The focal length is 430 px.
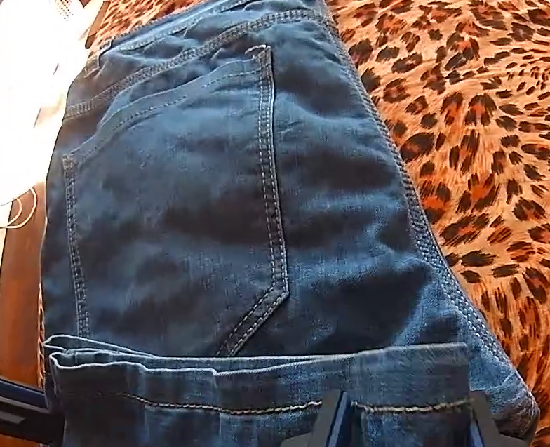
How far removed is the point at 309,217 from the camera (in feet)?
0.583

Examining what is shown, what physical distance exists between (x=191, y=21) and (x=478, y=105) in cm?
20.4

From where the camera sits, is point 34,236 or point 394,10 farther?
point 34,236

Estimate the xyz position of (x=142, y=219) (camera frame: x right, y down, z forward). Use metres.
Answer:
(-0.067, -0.003, 0.211)

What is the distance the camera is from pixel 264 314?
0.556ft

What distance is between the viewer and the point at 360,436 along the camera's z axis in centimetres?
11.8

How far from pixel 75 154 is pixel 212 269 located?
0.148 metres

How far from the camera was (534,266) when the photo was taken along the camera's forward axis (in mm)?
158

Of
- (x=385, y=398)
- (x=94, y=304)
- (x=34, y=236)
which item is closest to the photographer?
(x=385, y=398)

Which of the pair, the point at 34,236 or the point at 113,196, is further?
the point at 34,236

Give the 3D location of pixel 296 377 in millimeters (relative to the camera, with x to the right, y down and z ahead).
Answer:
(6, 50, 136)

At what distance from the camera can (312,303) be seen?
16.4cm

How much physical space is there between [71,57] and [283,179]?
6.715 feet

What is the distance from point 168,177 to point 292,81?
0.251 feet

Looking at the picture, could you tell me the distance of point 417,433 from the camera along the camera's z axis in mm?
112

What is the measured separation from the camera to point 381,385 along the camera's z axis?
0.119m

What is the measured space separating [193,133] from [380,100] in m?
0.099

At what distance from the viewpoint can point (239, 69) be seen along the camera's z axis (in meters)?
0.227

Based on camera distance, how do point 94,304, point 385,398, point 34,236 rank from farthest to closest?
point 34,236
point 94,304
point 385,398

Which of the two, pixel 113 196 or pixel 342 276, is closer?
pixel 342 276

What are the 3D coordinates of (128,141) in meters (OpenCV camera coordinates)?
(-0.085, -0.048, 0.235)

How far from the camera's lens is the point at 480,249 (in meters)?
0.170
